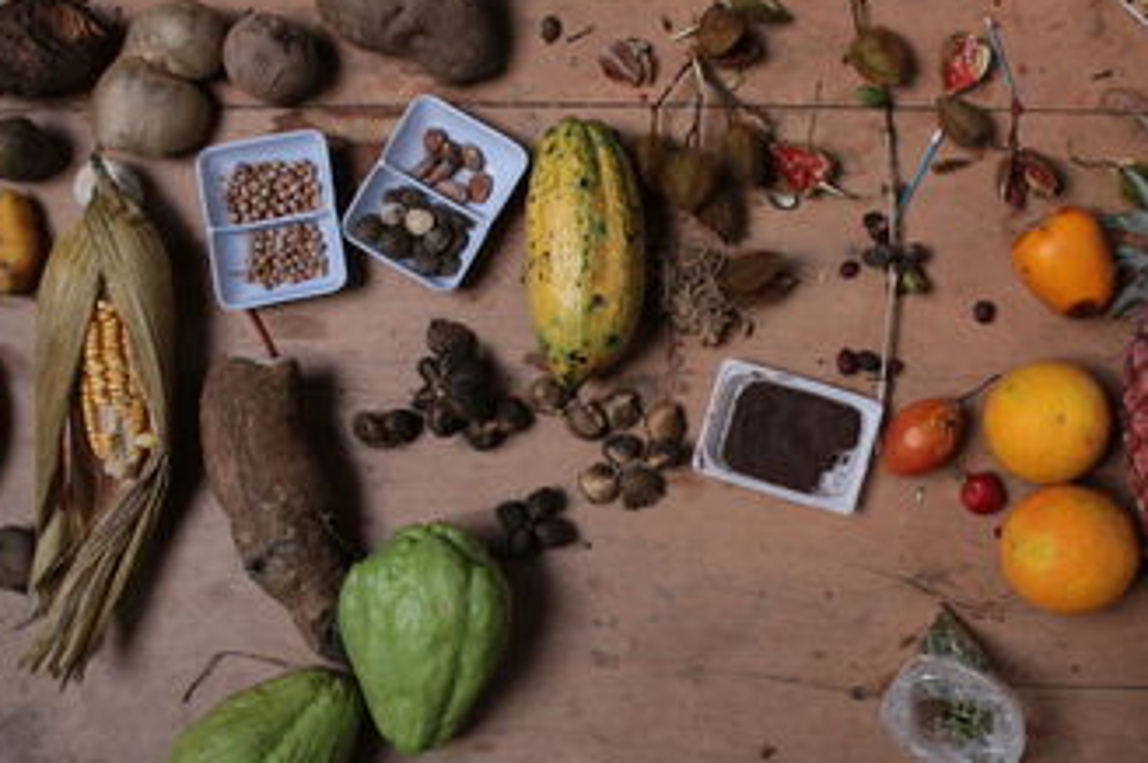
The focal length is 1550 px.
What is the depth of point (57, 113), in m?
0.99
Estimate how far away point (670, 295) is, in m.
0.96
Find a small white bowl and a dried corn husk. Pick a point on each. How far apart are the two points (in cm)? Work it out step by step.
Small white bowl: at (831, 481), depth: about 97.3 cm
Dried corn husk: at (64, 456), depth: about 96.1 cm
Offset in the image plane: about 47.7 cm
Depth offset = 97.3 - 96.1 = 1.2 cm
Straight-line distance = sqrt(offset in the image plane^2 + depth offset^2) = sqrt(47.7^2 + 1.2^2) = 47.7 cm
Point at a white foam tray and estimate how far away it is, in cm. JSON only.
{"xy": [411, 159], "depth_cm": 97.2}
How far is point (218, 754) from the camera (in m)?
0.91
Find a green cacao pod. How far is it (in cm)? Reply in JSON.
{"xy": [582, 250], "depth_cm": 90.8}
